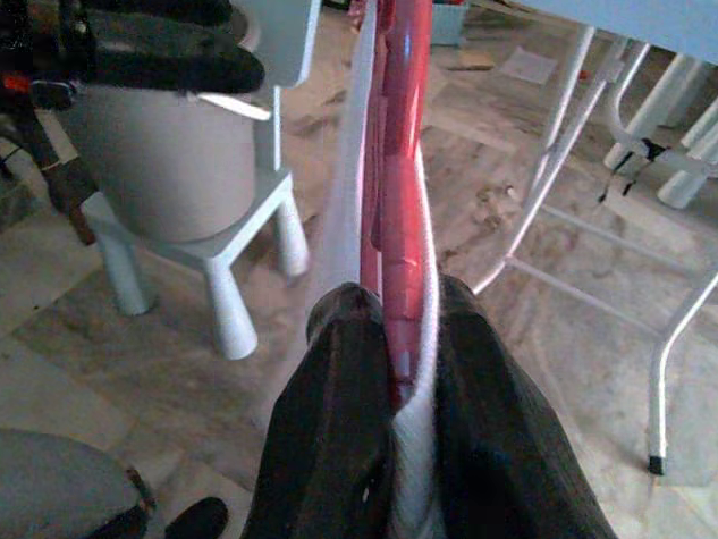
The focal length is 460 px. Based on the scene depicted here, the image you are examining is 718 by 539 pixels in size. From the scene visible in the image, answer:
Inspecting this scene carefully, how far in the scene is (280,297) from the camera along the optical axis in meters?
1.009

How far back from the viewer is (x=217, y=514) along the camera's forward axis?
729mm

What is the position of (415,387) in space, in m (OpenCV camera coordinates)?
(0.008, 0.016, 0.064)

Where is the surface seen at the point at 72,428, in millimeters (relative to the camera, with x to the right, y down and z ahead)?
(-518, 286, 826)

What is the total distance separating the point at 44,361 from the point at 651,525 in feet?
3.729

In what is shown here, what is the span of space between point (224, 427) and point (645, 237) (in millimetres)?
1131

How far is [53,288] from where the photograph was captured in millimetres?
1015

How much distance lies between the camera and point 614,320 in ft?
3.348

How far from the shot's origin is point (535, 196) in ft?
2.877

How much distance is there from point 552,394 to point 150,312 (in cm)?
84.5

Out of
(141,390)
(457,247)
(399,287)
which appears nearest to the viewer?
(399,287)

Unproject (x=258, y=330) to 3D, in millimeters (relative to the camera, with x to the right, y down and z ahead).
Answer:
(-211, 127, 955)

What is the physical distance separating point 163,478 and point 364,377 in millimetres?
865

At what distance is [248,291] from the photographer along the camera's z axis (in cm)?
102.2

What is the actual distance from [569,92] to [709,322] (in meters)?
0.681

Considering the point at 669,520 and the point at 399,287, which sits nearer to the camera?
the point at 399,287

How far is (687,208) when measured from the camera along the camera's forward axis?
1.292 metres

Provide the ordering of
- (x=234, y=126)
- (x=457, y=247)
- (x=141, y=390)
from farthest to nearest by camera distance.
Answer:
(x=457, y=247) → (x=141, y=390) → (x=234, y=126)

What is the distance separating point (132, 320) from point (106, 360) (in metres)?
0.096

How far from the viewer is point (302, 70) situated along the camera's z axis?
75.1 cm

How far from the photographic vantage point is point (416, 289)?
0.073m

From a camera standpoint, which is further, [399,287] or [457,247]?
[457,247]
